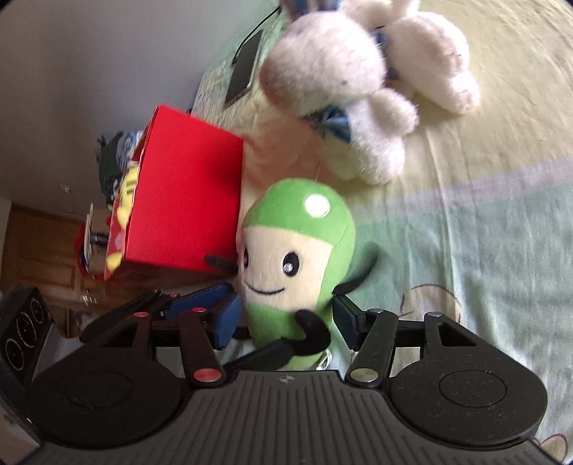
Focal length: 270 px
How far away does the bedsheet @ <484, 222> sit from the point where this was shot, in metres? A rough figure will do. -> The depth is 0.13 m.
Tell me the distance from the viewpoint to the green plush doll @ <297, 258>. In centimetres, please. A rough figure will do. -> Around 14 cm.
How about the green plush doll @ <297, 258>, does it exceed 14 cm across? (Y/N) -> N.
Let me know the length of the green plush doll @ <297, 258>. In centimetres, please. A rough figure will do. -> It comes to about 9 cm.
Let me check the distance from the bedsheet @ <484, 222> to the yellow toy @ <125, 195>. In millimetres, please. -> 401 mm or so.
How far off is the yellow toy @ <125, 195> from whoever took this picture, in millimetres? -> Around 327 mm.
